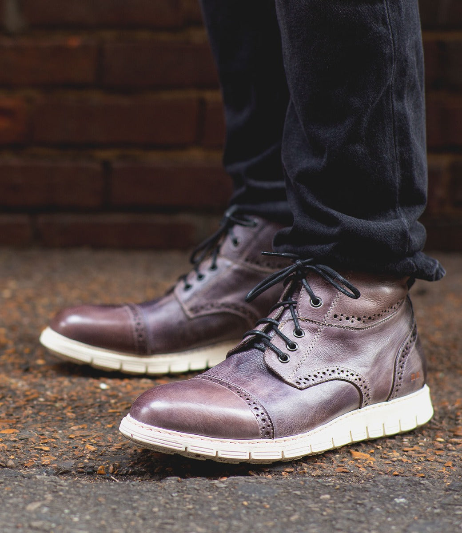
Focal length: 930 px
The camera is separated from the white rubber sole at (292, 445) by 28.6 in.
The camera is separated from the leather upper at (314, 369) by 29.7 in.
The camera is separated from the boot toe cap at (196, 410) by 27.8 in.
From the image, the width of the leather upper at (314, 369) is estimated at 3.9 in.
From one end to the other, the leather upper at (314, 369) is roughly 9.4 in.
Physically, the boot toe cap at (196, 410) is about 3.6 in in length.
